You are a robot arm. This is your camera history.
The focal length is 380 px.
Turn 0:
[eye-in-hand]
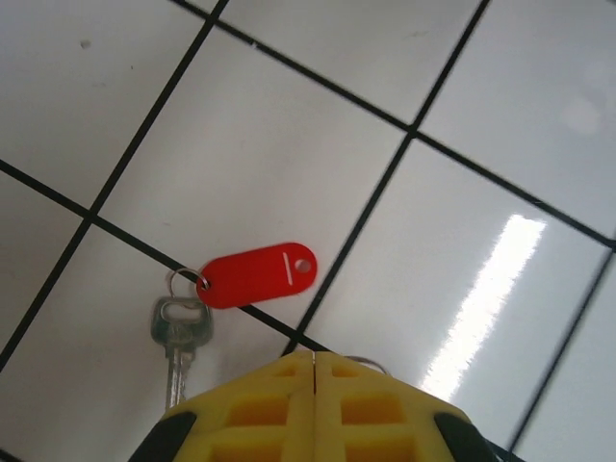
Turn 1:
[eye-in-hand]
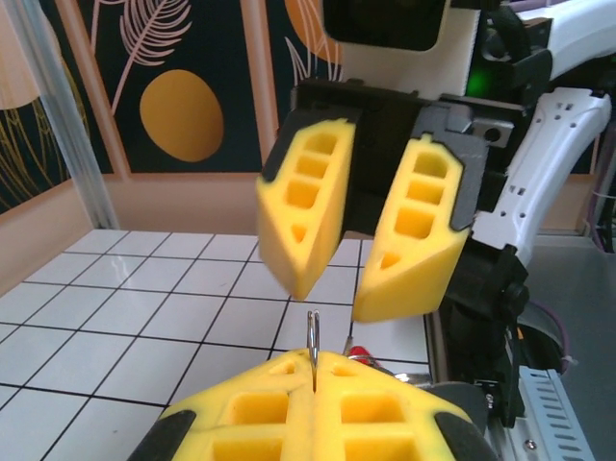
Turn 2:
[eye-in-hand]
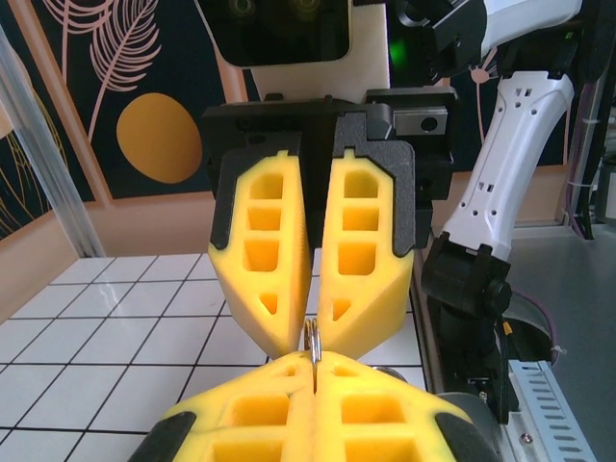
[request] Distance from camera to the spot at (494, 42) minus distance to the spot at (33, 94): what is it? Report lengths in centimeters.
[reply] -44.0 cm.
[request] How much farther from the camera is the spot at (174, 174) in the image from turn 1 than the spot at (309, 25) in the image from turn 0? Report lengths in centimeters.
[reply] 65.4 cm.
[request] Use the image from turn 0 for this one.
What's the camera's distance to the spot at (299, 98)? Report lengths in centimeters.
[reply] 16.3 cm.
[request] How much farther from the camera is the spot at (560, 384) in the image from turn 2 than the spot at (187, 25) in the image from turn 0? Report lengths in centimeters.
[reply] 25.4 cm.
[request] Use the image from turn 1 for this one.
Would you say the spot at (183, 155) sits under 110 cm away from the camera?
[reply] Yes.
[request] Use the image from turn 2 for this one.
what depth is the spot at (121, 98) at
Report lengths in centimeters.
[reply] 72.4 cm.
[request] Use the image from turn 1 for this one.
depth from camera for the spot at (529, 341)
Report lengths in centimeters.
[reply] 48.3 cm.
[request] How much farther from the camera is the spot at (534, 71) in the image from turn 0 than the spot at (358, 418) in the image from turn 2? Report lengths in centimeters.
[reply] 9.2 cm.
